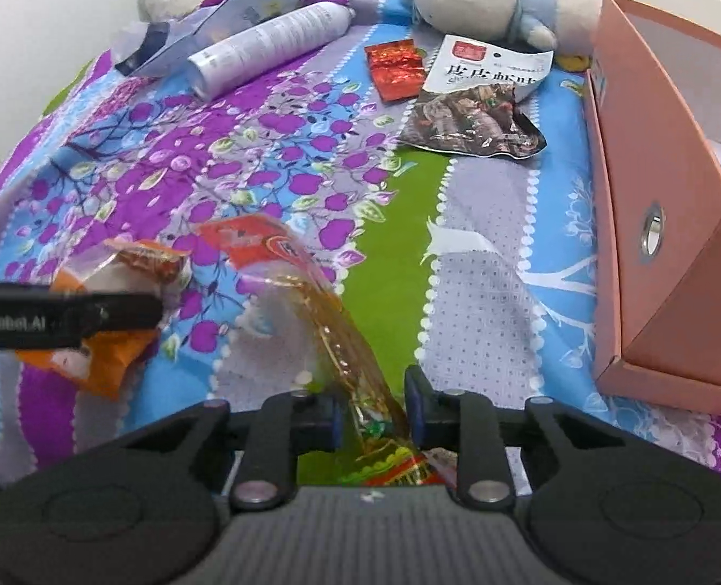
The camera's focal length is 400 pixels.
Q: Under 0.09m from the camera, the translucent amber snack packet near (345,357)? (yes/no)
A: no
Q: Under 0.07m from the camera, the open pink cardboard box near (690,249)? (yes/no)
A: no
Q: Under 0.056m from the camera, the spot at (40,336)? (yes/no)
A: no
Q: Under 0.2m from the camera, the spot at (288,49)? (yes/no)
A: no
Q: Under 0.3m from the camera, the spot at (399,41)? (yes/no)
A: no
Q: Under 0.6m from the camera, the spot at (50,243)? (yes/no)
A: yes
